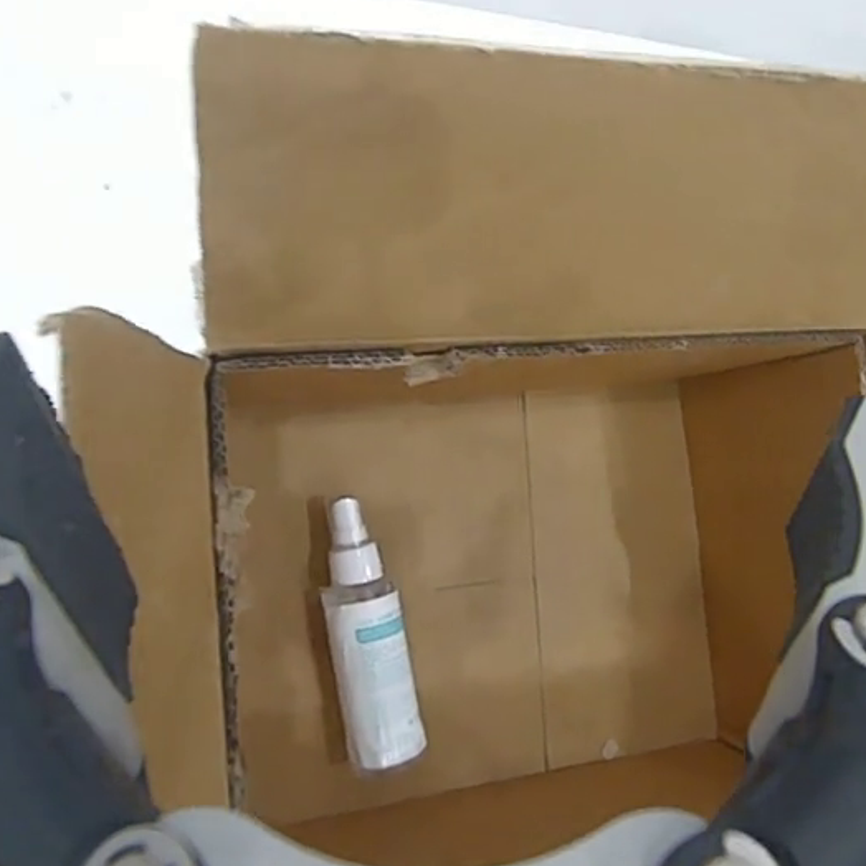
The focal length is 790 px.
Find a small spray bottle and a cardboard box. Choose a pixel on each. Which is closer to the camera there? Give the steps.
Small spray bottle: pixel (367, 630), depth ≈ 39.5 cm
Cardboard box: pixel (572, 316), depth ≈ 30.4 cm
Compare the depths: 30.4 < 39.5
Closer to the camera: cardboard box
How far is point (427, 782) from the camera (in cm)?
42.8
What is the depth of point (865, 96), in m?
0.250
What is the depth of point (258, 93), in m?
0.203
